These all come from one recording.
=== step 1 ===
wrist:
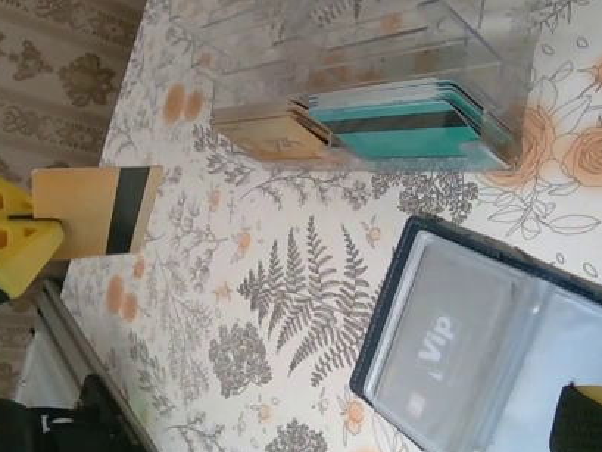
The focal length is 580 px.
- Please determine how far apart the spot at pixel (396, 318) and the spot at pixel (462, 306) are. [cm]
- 4.0 centimeters
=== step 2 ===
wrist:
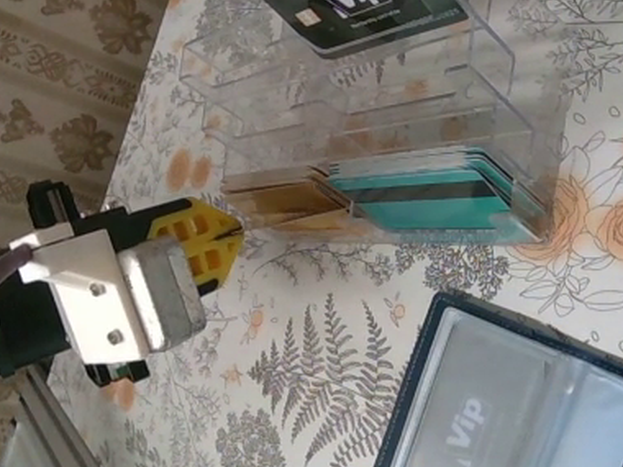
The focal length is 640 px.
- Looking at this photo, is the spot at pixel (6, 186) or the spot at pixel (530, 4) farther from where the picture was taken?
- the spot at pixel (6, 186)
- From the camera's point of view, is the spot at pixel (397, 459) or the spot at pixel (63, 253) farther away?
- the spot at pixel (397, 459)
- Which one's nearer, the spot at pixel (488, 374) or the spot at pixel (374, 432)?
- the spot at pixel (488, 374)
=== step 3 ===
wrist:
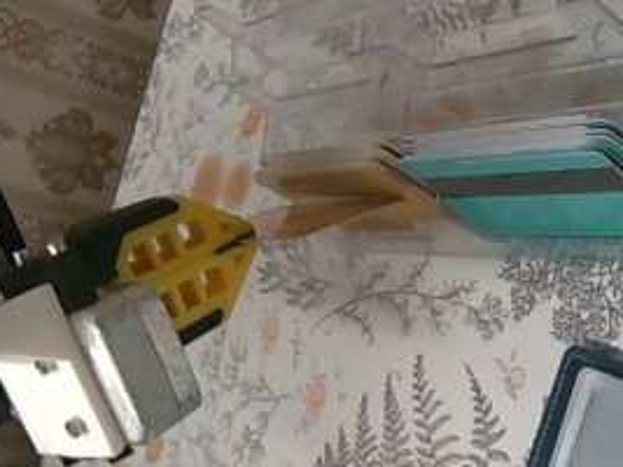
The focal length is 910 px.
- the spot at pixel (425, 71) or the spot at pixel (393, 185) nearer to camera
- the spot at pixel (393, 185)
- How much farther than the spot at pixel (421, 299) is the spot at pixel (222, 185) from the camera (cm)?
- 17.8 centimeters
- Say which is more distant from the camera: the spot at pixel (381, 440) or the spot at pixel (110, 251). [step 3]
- the spot at pixel (381, 440)
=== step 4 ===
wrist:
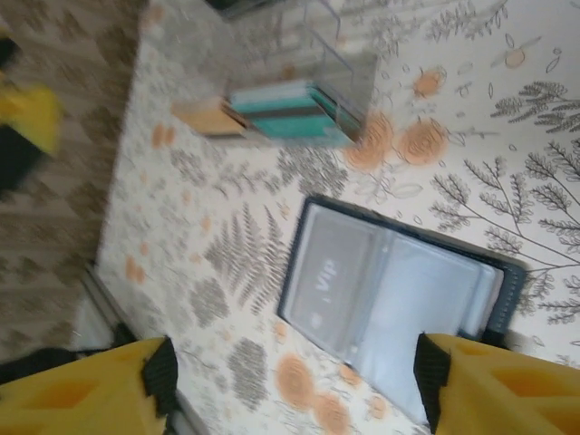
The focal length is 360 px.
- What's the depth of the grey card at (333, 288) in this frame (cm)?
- 25.0 centimeters
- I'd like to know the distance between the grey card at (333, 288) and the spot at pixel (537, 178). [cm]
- 13.8 centimeters
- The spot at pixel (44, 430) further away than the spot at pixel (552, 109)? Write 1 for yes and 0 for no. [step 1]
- 1
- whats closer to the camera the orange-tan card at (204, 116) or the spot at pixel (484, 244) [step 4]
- the spot at pixel (484, 244)
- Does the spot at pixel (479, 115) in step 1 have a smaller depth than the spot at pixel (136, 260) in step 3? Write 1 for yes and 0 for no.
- 1
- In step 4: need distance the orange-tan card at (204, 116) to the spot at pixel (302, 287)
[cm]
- 17.5 centimeters
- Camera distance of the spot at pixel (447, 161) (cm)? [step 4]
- 21.0 centimeters
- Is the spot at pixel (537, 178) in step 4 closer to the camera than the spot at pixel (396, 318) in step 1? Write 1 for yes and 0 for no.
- 1
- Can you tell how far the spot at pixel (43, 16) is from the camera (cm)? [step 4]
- 54.7 centimeters
